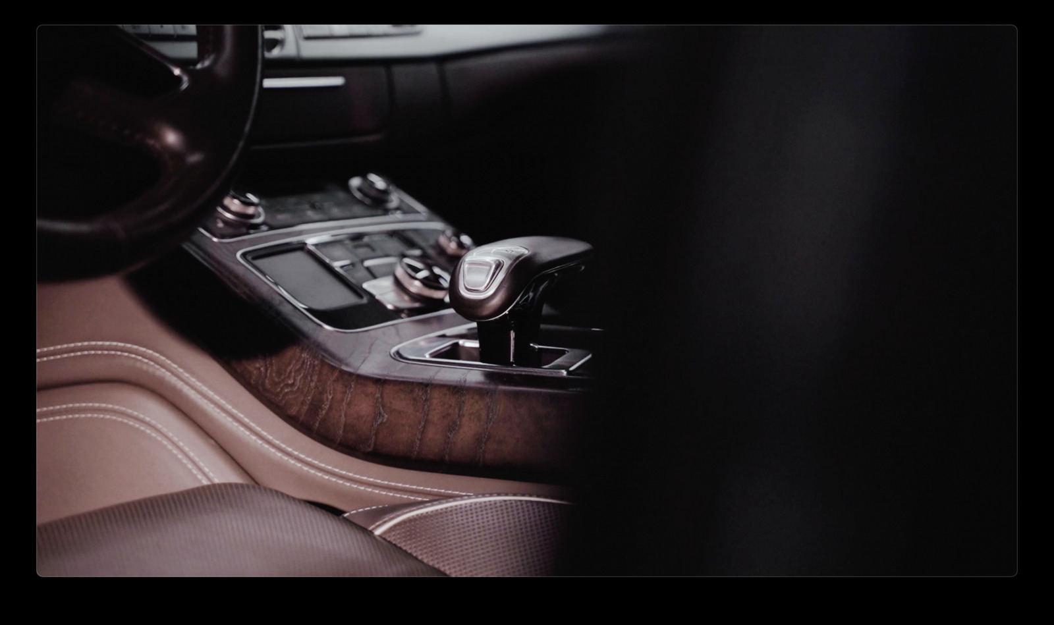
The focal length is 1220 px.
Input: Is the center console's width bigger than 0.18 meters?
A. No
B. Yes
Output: B. Yes
